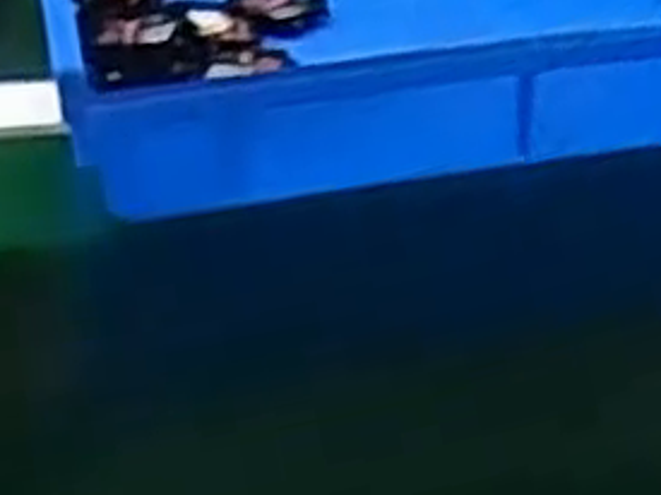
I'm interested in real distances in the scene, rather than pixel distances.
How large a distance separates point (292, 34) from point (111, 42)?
0.089 metres

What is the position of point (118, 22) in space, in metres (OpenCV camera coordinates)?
(-0.099, -0.106, 0.746)

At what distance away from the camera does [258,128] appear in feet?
2.134

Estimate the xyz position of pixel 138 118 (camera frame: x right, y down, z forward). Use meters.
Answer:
(-0.076, -0.051, 0.630)

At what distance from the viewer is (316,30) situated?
30.91 inches

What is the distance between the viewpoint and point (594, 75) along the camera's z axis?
0.666 m

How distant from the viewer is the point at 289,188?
0.660m

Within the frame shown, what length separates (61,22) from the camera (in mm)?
656

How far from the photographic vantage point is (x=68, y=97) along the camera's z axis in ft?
2.022

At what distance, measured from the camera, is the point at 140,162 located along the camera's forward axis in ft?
2.075

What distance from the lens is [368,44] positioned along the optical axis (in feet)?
2.559

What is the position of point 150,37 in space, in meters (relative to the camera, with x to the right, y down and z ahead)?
(-0.084, -0.098, 0.741)

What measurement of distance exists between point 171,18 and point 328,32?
0.270 ft

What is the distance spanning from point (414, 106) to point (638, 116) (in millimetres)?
98

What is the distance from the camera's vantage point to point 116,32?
2.438 feet
